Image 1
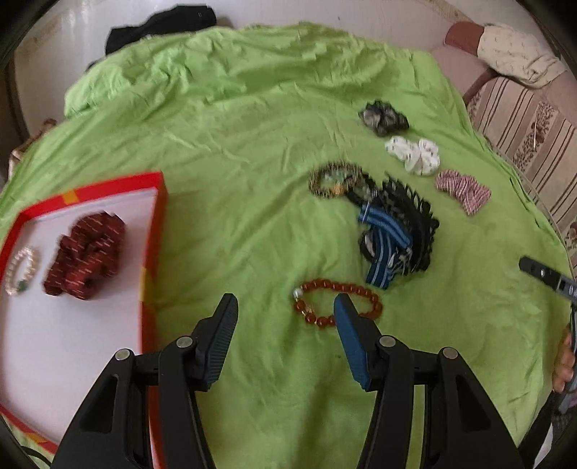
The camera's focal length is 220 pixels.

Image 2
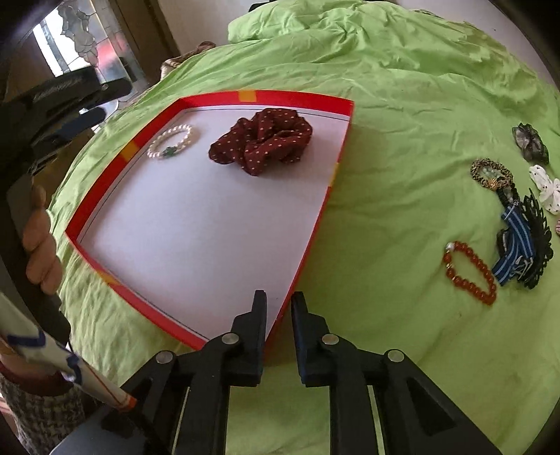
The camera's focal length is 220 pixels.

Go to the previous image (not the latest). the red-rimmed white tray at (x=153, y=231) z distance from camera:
15.9 cm
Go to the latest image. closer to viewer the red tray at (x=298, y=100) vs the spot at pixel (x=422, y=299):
The spot at pixel (x=422, y=299)
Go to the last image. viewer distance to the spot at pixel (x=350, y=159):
18.8 cm
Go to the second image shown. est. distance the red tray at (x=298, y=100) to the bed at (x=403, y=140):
13.1 cm
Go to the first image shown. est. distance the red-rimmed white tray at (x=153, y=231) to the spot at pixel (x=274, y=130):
23.8 cm
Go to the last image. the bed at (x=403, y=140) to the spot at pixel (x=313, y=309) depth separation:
5.8 cm
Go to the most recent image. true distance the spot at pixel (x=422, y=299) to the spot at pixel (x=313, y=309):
7.8 cm
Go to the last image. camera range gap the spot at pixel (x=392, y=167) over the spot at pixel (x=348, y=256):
2.8 cm
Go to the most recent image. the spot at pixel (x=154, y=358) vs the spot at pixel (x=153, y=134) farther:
The spot at pixel (x=153, y=134)
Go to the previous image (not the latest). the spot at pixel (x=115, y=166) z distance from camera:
23.7 cm
